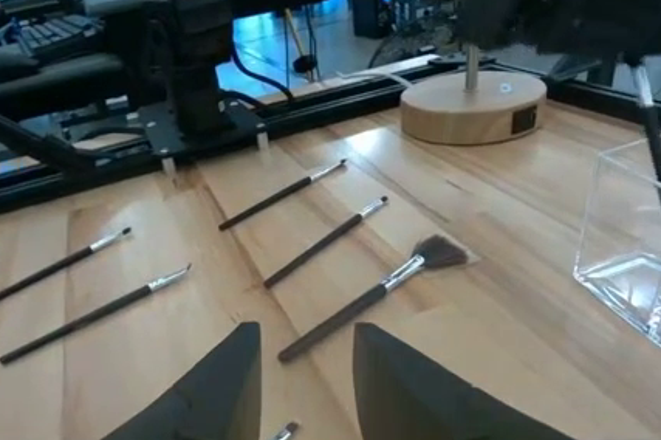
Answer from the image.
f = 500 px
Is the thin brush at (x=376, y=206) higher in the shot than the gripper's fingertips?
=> Yes.
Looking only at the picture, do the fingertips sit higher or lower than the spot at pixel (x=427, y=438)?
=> Higher.
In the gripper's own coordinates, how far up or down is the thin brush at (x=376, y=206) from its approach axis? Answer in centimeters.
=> 4.8 cm down.
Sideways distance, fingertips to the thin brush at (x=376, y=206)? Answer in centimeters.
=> 7.9 cm to the right.
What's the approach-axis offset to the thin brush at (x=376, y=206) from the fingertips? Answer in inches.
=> About 11.7 in.
